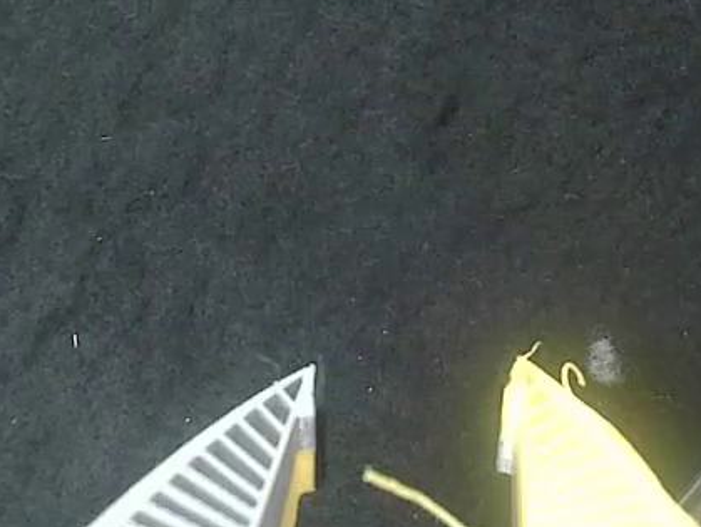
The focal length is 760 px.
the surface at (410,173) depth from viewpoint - 20 cm
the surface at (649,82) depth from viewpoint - 19 cm
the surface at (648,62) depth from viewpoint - 19 cm
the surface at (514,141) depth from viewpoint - 19 cm
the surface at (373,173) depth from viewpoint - 20 cm
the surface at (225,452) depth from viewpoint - 11 cm
